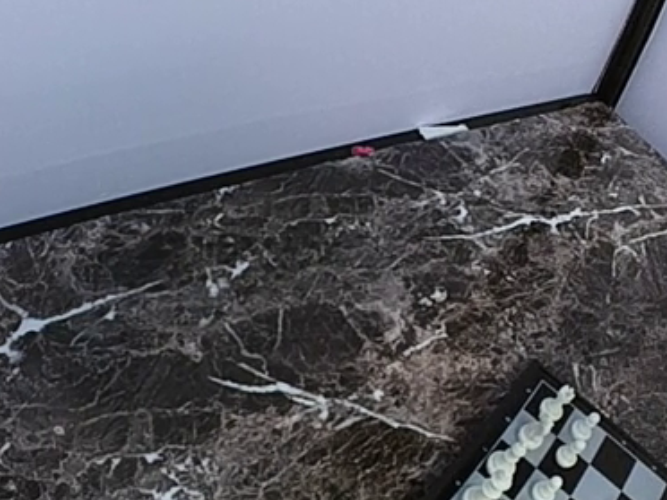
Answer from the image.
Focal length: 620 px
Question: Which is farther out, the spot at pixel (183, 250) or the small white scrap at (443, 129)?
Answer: The small white scrap at (443, 129)

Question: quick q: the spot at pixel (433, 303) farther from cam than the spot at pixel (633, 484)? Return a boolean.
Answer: True

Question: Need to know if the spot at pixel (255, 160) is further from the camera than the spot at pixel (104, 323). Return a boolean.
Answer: True

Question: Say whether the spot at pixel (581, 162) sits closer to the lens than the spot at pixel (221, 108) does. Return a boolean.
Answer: False

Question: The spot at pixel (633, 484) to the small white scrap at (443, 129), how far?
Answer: 410 millimeters

